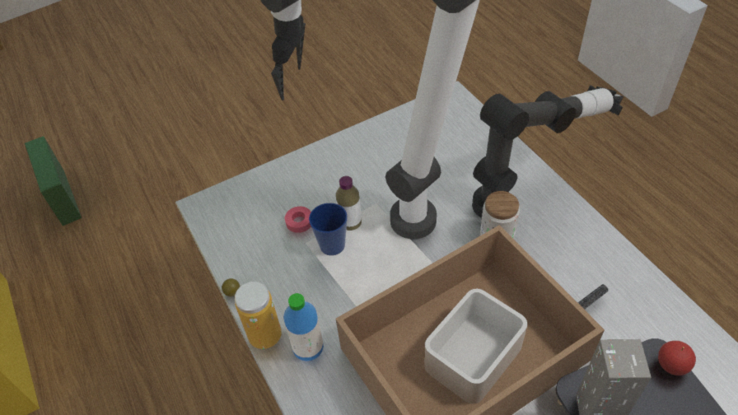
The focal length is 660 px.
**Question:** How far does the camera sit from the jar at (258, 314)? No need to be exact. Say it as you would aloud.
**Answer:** one hundred twenty-six centimetres

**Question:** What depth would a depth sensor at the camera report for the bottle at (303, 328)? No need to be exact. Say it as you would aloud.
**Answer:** one hundred twenty-five centimetres

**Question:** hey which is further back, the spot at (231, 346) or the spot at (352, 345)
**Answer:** the spot at (231, 346)

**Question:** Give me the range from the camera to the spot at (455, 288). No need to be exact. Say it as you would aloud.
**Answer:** one hundred forty-three centimetres

